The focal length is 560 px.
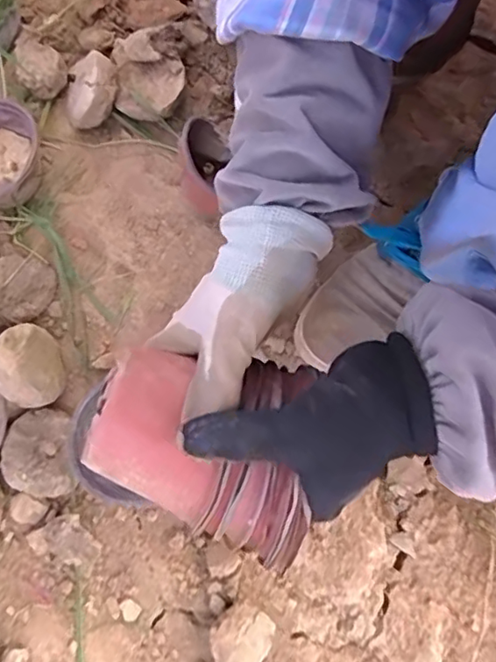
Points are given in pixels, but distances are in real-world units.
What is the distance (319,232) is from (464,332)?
0.099 metres

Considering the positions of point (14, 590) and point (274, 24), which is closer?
point (274, 24)

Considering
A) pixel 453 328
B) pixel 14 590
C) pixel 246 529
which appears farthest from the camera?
pixel 14 590

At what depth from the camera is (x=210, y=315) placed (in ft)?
1.057

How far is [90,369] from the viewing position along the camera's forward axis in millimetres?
520

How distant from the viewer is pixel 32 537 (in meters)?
0.488

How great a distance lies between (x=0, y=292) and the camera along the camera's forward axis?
49.5cm

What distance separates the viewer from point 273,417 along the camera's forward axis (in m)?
0.296

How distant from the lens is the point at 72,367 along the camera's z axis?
52.2 centimetres

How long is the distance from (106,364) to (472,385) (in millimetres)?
340

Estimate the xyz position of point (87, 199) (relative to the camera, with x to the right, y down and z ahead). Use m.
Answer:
(-0.165, -0.136, 0.548)

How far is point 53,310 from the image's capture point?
52.1 centimetres

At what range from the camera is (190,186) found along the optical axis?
51.7cm

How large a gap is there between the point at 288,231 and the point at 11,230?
33.9cm

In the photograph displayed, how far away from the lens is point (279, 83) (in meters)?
0.301

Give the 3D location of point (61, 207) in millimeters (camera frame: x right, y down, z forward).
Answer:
(-190, -126, 541)

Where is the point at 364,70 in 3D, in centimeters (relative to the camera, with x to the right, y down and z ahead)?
(6.9, -15.3, 31.2)

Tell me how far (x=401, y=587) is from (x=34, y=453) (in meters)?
0.323

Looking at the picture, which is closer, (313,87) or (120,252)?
(313,87)

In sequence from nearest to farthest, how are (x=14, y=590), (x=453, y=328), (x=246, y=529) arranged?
(x=453, y=328) → (x=246, y=529) → (x=14, y=590)

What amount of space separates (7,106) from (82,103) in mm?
73

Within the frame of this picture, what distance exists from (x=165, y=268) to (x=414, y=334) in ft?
0.960
